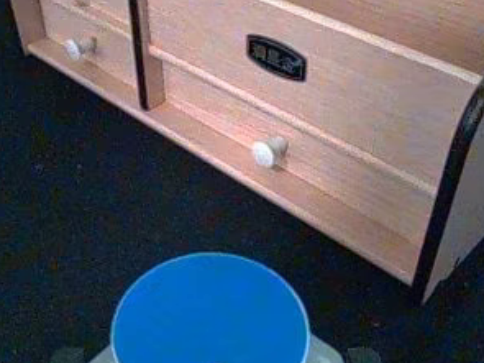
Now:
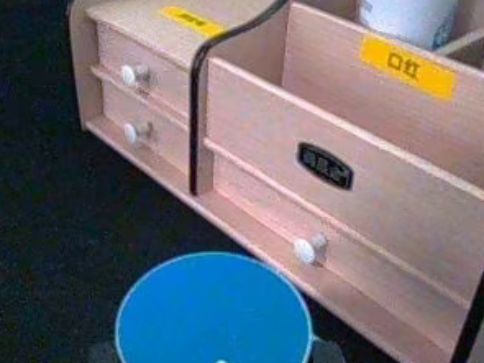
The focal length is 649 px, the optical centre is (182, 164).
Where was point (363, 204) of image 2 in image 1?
[319, 95]
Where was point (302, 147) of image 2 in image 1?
[251, 40]
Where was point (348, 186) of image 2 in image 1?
[302, 77]
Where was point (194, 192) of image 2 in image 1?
[145, 107]
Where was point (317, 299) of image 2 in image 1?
[278, 203]
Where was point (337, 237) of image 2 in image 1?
[295, 135]
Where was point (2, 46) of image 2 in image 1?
out of view
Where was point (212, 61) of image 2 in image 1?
out of view
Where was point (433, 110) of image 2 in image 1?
out of view
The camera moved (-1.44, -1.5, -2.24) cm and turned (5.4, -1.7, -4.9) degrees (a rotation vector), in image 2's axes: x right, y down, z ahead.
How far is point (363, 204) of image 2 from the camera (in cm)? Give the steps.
Match in image 1: (319, 95)
Lens distortion: small
With the camera's turn undone = (319, 95) rotated by (-5.4, 1.7, 4.9) degrees = (341, 169)
Shift in y = 169 - 204 = -35 px
Pixels from centre = 169 - 164 = 5 px
Depth = (focal length * move down - pixels from centre * move ahead) / shift = (649 * (-1.5) - 5 * (-2.24)) / (-35) = (-973.5 - (-11.2)) / (-35) = -962.3 / (-35) = 27.5 cm
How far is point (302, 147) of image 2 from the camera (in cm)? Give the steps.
Match in image 1: (251, 40)
Lens distortion: small
With the camera's turn undone = (251, 40) rotated by (-5.4, 1.7, 4.9) degrees = (277, 109)
Shift in y = 109 - 147 = -38 px
Pixels from centre = 109 - 164 = -55 px
Depth = (focal length * move down - pixels from centre * move ahead) / shift = (649 * (-1.5) - (-55) * (-2.24)) / (-38) = (-973.5 - 123.2) / (-38) = -1096.7 / (-38) = 28.9 cm
